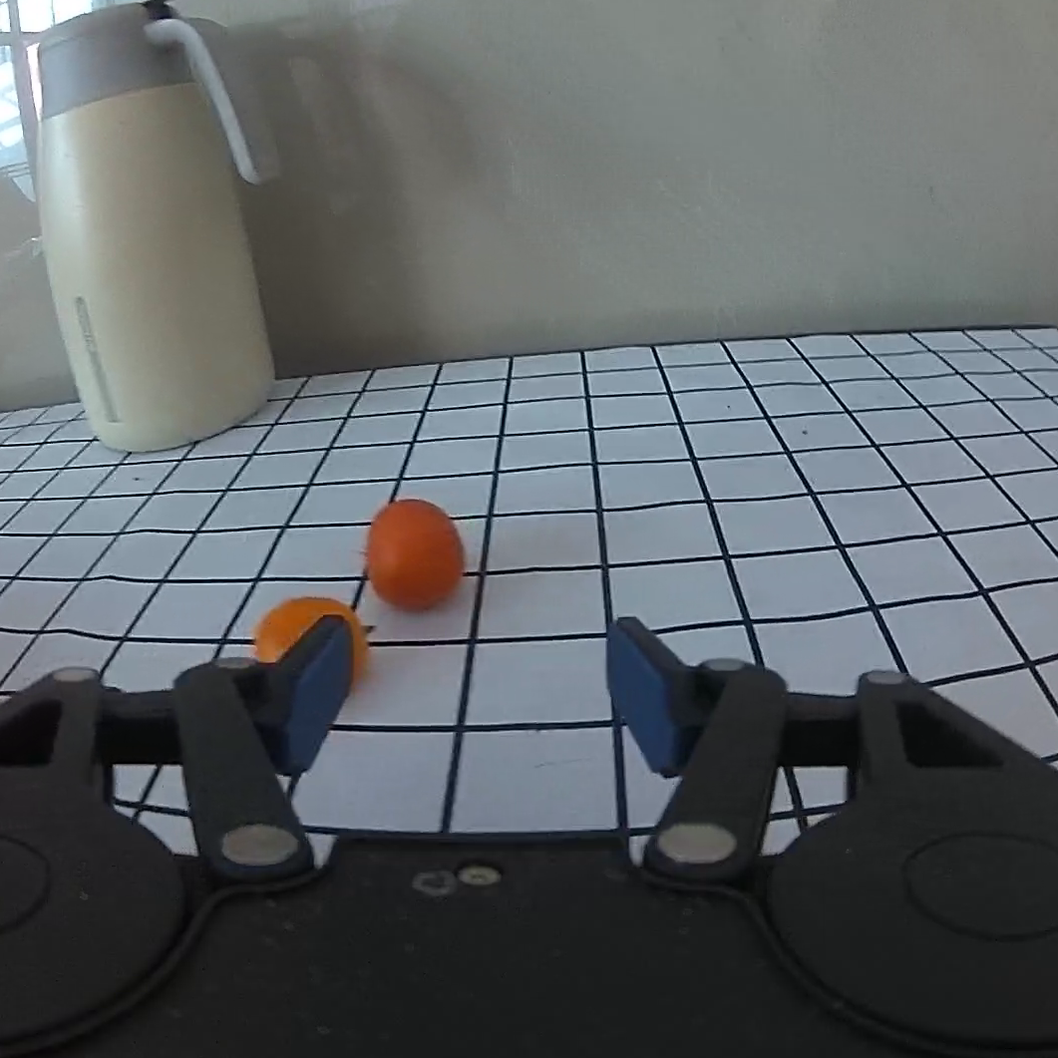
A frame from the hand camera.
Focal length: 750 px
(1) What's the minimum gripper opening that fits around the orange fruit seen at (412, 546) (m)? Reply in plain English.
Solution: The width of the orange fruit seen at (412, 546) is 0.034 m.
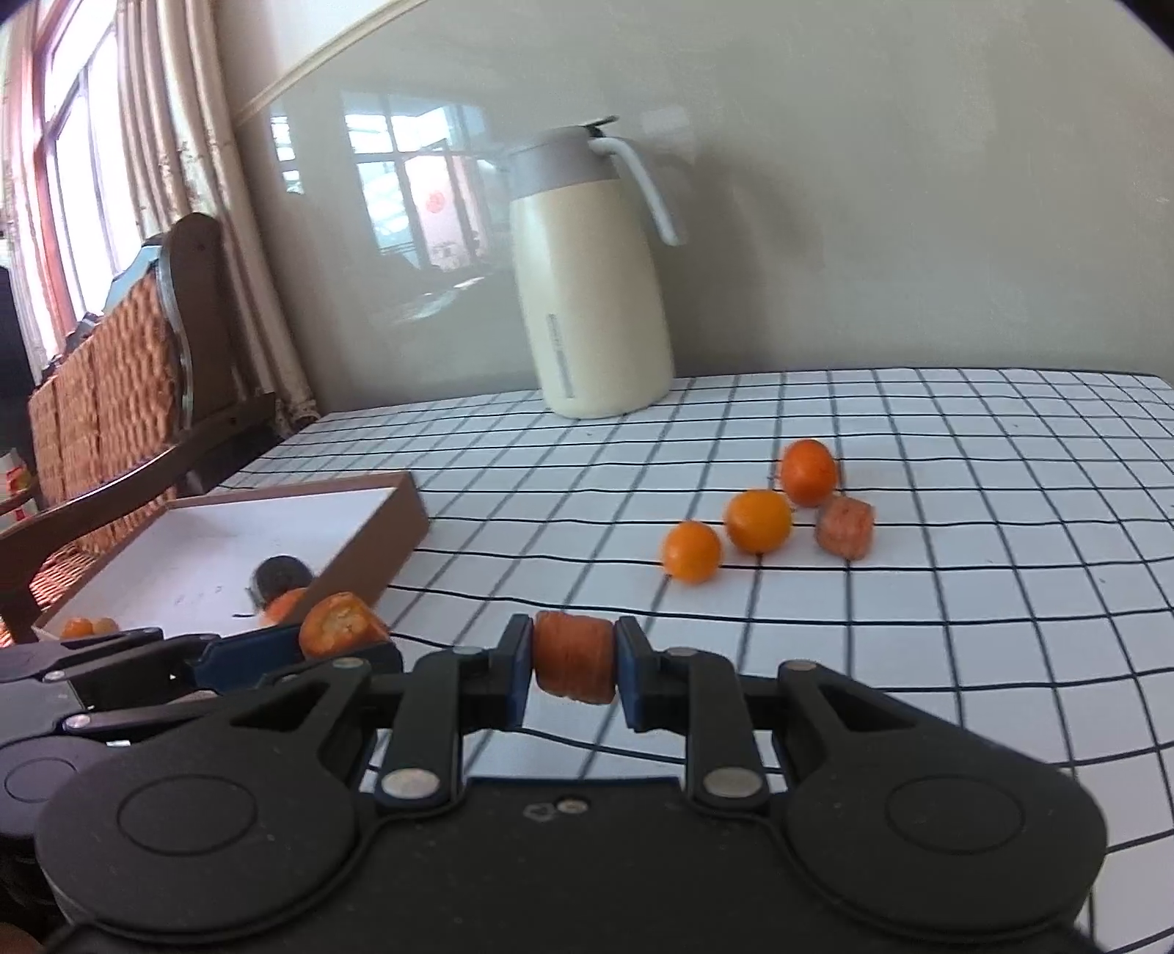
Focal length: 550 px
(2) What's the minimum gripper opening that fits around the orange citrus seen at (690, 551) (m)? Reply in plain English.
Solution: The width of the orange citrus seen at (690, 551) is 0.030 m.
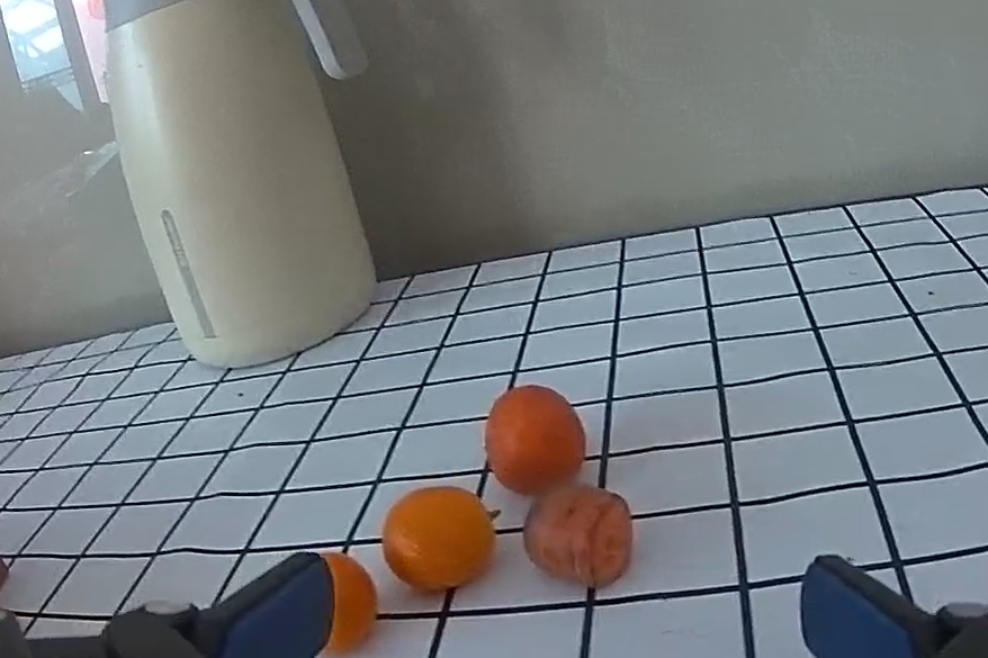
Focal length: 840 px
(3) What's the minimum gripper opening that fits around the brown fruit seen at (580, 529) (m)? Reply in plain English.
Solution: The width of the brown fruit seen at (580, 529) is 0.033 m.
